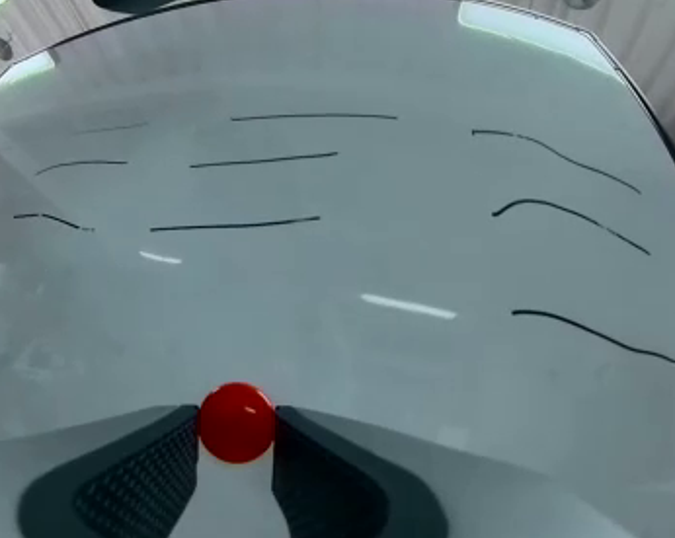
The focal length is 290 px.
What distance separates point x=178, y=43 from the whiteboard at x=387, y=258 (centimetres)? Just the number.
38.8
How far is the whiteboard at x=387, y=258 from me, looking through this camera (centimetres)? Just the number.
17.6
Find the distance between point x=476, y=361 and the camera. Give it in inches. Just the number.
6.1
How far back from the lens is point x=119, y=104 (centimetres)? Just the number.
23.7
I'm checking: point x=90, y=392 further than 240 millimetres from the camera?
No
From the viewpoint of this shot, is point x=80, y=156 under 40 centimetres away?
Yes
